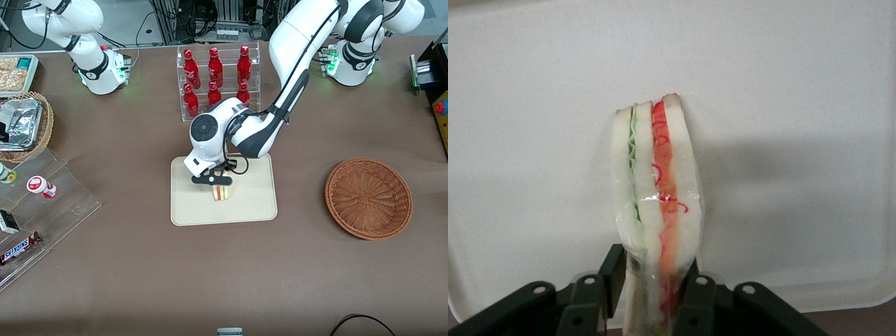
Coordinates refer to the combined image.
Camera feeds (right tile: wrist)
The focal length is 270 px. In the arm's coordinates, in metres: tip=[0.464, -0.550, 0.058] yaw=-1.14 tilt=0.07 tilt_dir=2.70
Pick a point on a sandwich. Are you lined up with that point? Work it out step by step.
Sandwich: at (658, 182)
Where the gripper would land: (653, 258)
Offset right in the picture ~ 0.005 m
Offset up in the picture ~ 0.048 m
Picture right, in the arm's axes = (cos(yaw), sin(yaw)) = (cos(-1.14), sin(-1.14)) = (0.418, -0.909)
Picture up, in the arm's axes = (-sin(yaw), cos(yaw)) = (0.909, 0.418)
Move = offset right * picture right + offset up * picture up = 0.005 * (0.418, -0.909) + 0.048 * (0.909, 0.418) = (0.046, 0.016) m
Target = tip + move = (0.464, -0.550) + (0.046, 0.016) = (0.510, -0.534) m
Distance to move = sqrt(0.046**2 + 0.016**2) = 0.049 m
Lined up (within 0.02 m)? 0.049 >= 0.02, so no
